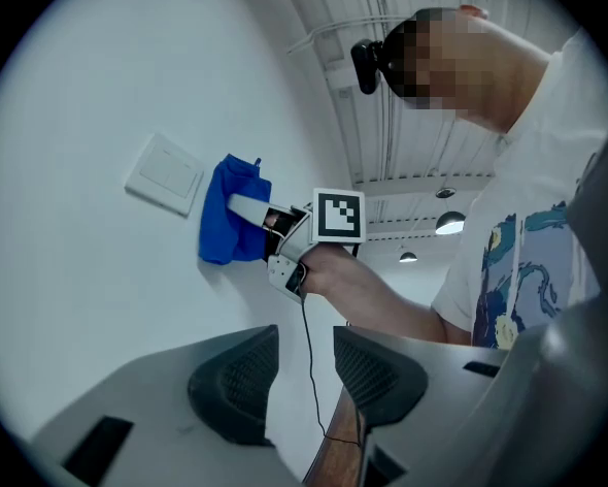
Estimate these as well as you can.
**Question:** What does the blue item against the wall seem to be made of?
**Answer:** It looks like soft fabric.

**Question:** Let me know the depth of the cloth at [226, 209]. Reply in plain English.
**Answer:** It's roughly 20.7 cm from the lens.

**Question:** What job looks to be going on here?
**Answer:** Wiping the wall near a switch

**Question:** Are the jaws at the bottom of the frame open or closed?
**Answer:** They're open, with a gap between the two dark pads.

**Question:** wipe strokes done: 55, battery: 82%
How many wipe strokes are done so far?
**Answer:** 55 strokes

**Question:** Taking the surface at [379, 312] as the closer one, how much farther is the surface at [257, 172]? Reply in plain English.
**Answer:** My estimate is 4.4 cm.

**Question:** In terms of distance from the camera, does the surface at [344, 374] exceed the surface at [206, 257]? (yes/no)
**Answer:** no

